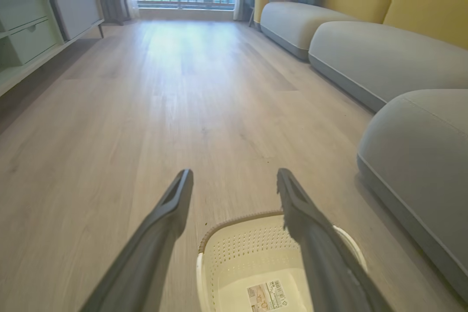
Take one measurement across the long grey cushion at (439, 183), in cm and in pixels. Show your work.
Real size ≈ 45.7 cm
Endpoints: (439, 90), (439, 268)
Apparent size = 268 - 90 = 178 px
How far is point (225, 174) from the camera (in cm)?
77.7
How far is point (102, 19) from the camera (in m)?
2.020
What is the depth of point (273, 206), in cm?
68.0
